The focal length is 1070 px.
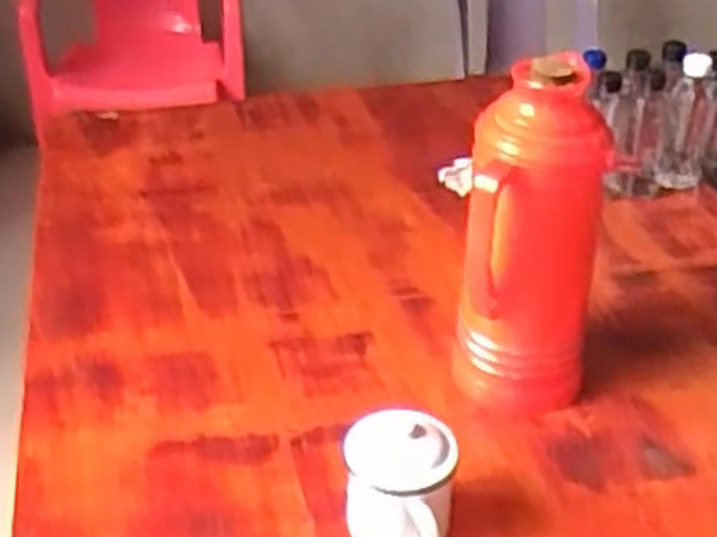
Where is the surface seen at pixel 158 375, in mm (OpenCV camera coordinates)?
(-218, 116, 1167)

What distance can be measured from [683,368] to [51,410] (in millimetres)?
681

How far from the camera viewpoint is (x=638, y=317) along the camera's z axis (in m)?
1.27

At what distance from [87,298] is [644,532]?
68.1cm

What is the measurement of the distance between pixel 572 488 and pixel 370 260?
0.44 m

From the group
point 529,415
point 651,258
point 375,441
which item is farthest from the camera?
point 651,258

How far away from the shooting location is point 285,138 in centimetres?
165.9

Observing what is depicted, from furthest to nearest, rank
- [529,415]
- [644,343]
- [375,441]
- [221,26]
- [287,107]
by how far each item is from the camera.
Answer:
[221,26], [287,107], [644,343], [529,415], [375,441]

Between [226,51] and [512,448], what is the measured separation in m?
1.65

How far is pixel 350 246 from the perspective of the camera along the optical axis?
141.8cm

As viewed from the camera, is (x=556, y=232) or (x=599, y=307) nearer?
(x=556, y=232)

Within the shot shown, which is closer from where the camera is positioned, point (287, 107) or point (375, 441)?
point (375, 441)

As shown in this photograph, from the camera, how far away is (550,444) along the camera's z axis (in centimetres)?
110.2

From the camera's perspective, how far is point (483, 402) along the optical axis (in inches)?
44.11

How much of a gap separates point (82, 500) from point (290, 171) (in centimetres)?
62.4

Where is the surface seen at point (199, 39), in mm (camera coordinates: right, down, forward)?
(-380, -545, 2524)

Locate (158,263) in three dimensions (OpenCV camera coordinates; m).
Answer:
(-0.257, -0.007, 1.368)

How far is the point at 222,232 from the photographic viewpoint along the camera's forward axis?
54.70 inches

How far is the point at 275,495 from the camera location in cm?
101.3

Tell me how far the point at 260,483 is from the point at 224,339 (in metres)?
0.24

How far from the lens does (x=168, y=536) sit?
97.0 centimetres

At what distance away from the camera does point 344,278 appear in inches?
52.41

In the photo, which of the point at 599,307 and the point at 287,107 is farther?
the point at 287,107
